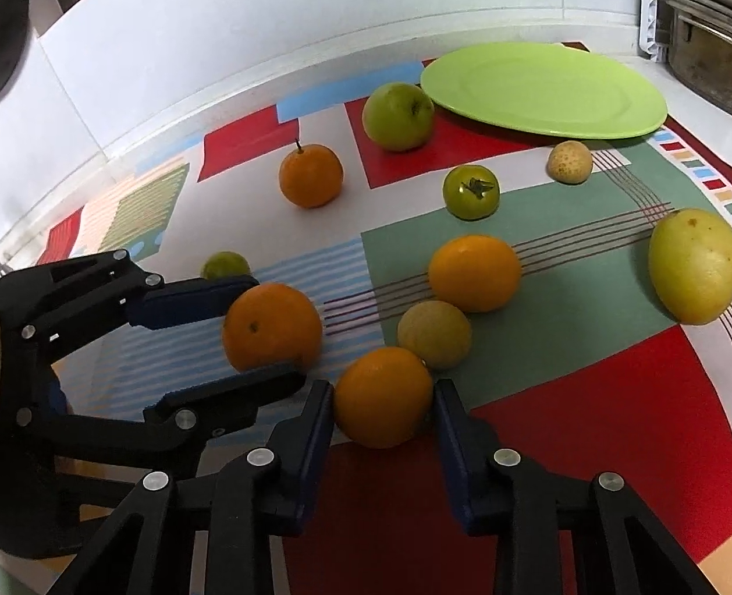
(1) is the pale round fruit located at (433, 334) closer than 0.05 m to the camera
Answer yes or no.
Solution: no
(2) Which is farther from the spot the photo was taken from, the green apple located at (397, 115) or the patchwork mat located at (638, 416)? Reply in plain English.
Solution: That's the green apple.
(3) depth from camera for the green tomato located at (471, 191)
Reply in plain English.
Solution: Maybe 0.166 m.
(4) Which one is more in the foreground, the small tan fruit located at (569, 160) or the empty green plate located at (545, 89)? Reply in plain English.
Solution: Going with the small tan fruit.
(5) Of the spot at (302, 236) and the spot at (270, 155), is the latter farther from the camera? Answer yes or no.
Solution: yes
(6) How far is the spot at (215, 129) from where the picture was taken? Reply in plain English.
Solution: Somewhere near 0.338 m.
